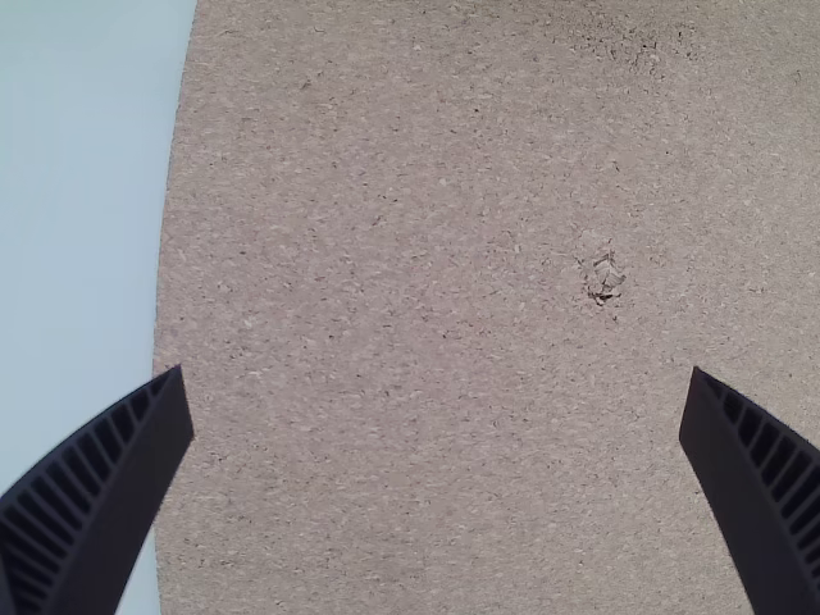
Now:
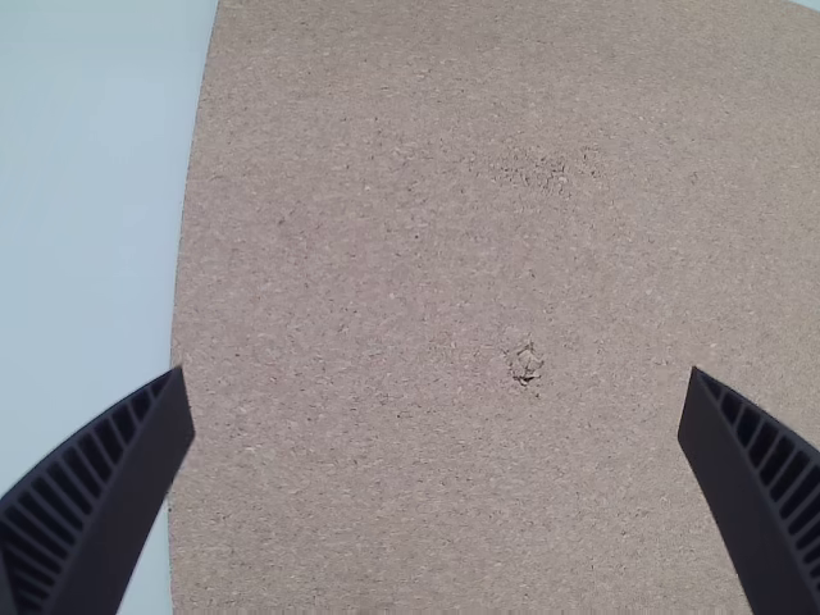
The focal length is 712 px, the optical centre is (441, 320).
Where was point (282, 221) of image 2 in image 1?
[307, 84]
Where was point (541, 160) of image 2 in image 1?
[629, 32]
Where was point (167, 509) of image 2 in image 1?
hidden
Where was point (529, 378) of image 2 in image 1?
[607, 296]
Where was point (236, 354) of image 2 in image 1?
[240, 251]
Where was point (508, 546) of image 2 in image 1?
[566, 502]
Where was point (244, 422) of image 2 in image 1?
[248, 338]
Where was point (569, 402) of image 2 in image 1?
[652, 329]
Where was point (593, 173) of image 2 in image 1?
[689, 55]
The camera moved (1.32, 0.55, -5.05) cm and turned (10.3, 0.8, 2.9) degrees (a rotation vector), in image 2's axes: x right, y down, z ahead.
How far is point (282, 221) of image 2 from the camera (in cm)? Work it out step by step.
In image 1: (307, 84)
Lens distortion: too large to triangulate
Estimated depth ≈ 23.6 cm
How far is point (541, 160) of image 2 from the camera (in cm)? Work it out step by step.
In image 1: (629, 32)
Lens distortion: too large to triangulate
Estimated depth ≈ 25.1 cm
